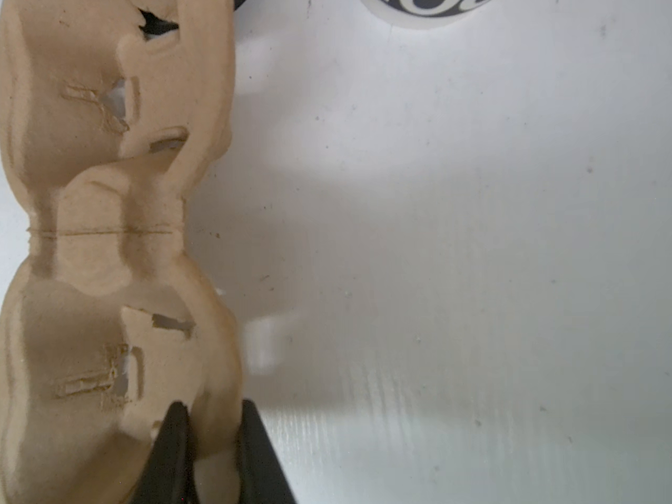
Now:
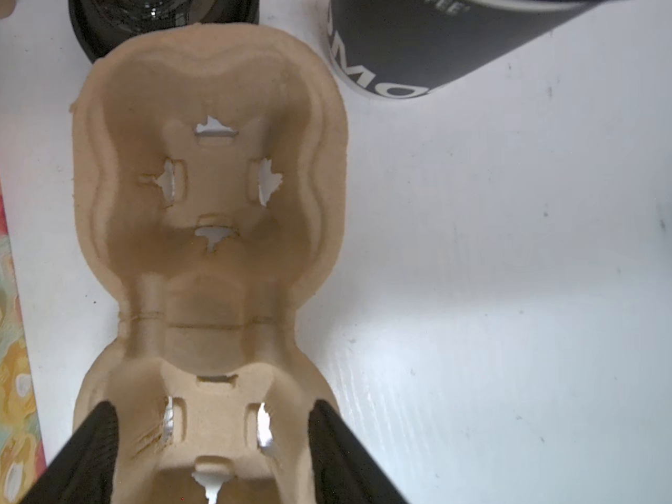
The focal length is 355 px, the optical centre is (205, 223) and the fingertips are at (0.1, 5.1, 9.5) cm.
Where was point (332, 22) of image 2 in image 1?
out of view
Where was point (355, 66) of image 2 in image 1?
out of view
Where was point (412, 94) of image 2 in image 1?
[444, 4]
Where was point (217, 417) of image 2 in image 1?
[171, 371]
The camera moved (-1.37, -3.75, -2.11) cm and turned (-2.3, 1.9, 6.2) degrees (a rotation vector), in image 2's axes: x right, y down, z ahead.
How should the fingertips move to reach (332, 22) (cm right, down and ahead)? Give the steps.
Match in image 1: out of view, so can't triangulate
Depth ≈ 15.0 cm
Right of the camera ≈ 5.4 cm
Down from the camera ≈ -7.9 cm
From the fingertips = (right, down, depth) − fingertips = (5.4, -7.9, 15.0) − (0.1, 5.1, 9.5) = (5.3, -13.0, 5.5) cm
Would closing now pinch that exact spot? no
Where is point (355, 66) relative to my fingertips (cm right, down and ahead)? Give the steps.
Match in image 1: out of view, so can't triangulate
Depth ≈ 14.8 cm
Right of the camera ≈ 6.3 cm
Down from the camera ≈ -6.1 cm
From the fingertips = (right, down, depth) − fingertips = (6.3, -6.1, 14.8) − (0.1, 5.1, 9.5) = (6.2, -11.2, 5.3) cm
Would closing now pinch that exact spot? no
